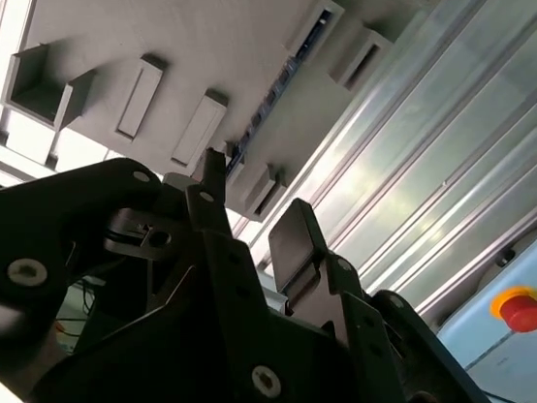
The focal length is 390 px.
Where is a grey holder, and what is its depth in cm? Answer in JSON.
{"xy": [53, 105], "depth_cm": 25.8}
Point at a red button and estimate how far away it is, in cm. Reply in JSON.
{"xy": [519, 311], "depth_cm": 29.7}
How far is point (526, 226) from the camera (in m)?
0.315
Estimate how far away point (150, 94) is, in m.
0.257
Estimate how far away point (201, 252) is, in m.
0.089
